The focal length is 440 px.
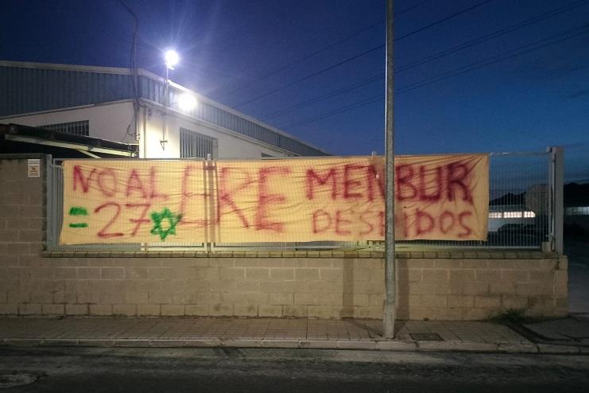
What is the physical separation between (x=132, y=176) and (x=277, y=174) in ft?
8.74

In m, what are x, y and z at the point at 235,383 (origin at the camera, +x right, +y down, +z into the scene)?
(-0.66, 2.11, 4.96)

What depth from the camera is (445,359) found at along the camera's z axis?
5785 mm

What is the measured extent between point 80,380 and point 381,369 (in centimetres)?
355

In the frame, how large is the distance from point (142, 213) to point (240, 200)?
1.82 m

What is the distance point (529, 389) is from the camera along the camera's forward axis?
4.74m

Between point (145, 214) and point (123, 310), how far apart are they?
174 centimetres

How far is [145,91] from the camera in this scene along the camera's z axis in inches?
481

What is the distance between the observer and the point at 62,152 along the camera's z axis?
12008 millimetres

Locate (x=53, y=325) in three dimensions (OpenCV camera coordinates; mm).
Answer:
(-3997, 2144, 7277)

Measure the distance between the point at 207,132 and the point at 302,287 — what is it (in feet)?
30.1

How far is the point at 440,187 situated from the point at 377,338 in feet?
9.47

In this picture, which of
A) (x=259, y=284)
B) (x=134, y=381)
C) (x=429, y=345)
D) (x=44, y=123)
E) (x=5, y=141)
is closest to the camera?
(x=134, y=381)

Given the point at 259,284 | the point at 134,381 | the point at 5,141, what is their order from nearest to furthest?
1. the point at 134,381
2. the point at 259,284
3. the point at 5,141

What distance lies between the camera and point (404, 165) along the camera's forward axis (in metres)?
7.70

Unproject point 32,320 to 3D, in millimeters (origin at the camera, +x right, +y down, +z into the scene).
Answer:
(-4597, 2166, 7684)

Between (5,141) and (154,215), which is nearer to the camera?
(154,215)

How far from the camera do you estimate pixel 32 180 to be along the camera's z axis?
8.00 m

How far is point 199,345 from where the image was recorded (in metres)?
6.41

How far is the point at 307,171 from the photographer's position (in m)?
7.87

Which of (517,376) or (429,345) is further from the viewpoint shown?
(429,345)

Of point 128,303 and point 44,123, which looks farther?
point 44,123

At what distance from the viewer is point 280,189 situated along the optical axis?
789 cm
